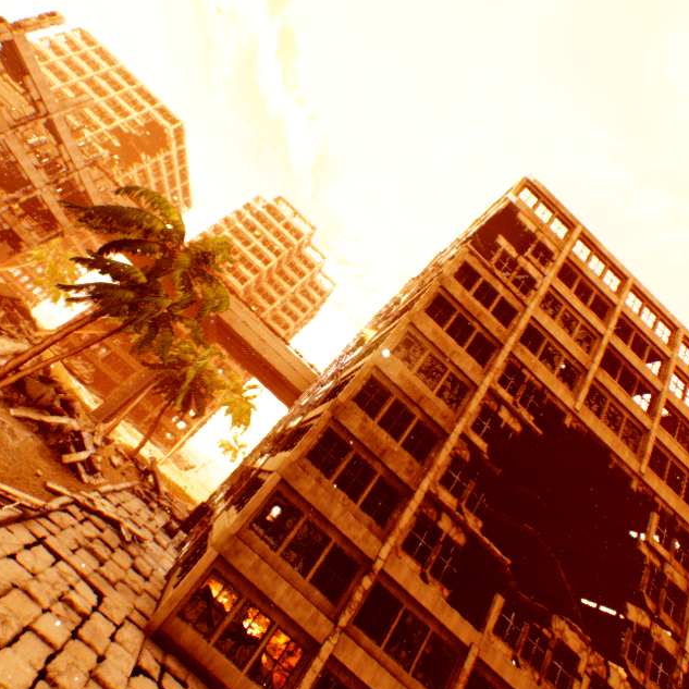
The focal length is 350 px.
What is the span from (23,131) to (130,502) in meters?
24.5

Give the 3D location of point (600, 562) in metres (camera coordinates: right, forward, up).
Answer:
(16.18, 21.90, -13.76)

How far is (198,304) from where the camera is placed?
45.4 meters

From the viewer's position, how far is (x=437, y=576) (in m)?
23.3

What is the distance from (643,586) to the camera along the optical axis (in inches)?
649

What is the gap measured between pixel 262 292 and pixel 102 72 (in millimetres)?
47473

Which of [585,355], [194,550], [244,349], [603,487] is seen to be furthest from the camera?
[244,349]

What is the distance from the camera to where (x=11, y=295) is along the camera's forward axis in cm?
3148

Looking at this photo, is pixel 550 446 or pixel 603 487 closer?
pixel 550 446

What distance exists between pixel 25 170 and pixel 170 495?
26976 mm

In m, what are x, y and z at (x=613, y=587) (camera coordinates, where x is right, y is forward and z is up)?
(17.93, 23.06, -16.17)

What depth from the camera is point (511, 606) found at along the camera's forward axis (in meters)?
19.4

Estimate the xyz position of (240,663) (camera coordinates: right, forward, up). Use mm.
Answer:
(-3530, 11746, -10774)

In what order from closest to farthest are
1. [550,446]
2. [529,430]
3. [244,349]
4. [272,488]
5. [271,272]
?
[272,488] → [529,430] → [550,446] → [244,349] → [271,272]

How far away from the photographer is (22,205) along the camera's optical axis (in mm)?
31350

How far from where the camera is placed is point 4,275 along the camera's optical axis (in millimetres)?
59833

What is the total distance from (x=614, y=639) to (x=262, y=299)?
63451 mm

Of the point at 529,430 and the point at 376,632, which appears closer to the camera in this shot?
the point at 529,430

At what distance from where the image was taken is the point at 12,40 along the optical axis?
19.3m

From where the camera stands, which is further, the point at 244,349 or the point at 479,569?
the point at 244,349

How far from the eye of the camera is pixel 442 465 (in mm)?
15083

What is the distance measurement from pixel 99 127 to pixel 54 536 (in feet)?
241

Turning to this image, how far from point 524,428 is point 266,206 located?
215 feet
